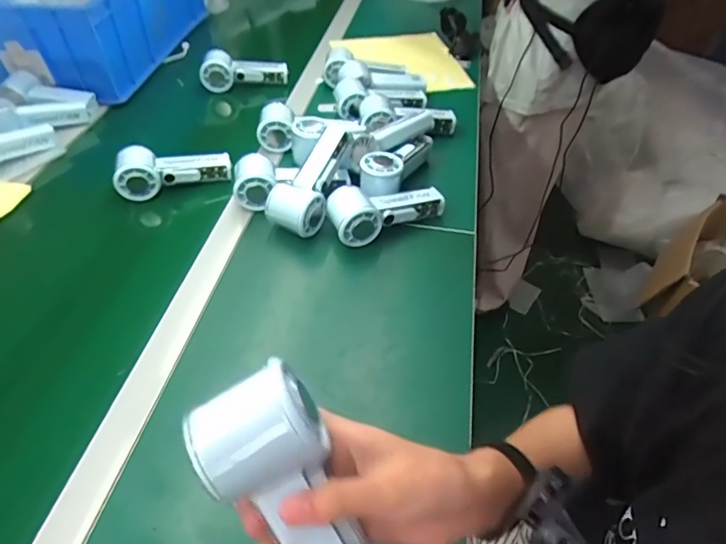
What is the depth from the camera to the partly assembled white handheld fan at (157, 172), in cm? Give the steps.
Edges: (114, 172), (232, 172)
Real span parallel to the image plane ≈ 16.6 cm
Apparent span = 232 - 114 = 118 px
Focal length ≈ 500 px
Depth = focal length × real span / apparent span = 500 × 16.6 / 118 = 70.3 cm
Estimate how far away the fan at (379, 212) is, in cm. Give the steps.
Edges: (326, 212), (443, 212)
Real span parallel to the image plane ≈ 14.9 cm
Apparent span = 443 - 326 = 117 px
Depth = focal length × real span / apparent span = 500 × 14.9 / 117 = 63.7 cm
